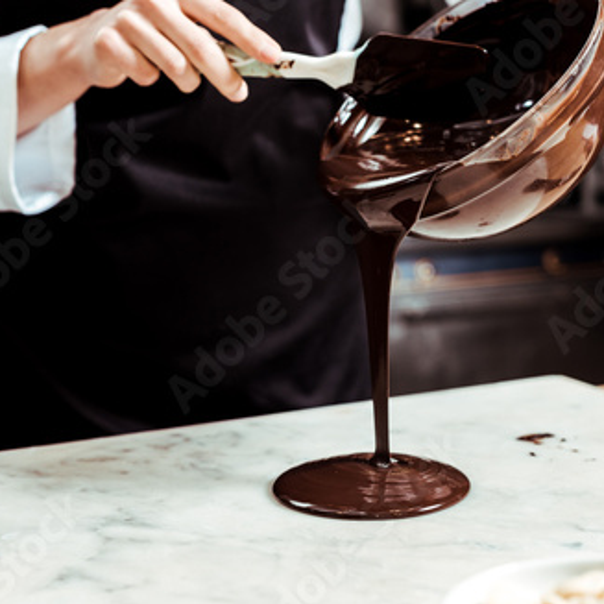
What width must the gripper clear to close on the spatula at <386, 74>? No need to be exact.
Approximately 0.06m.
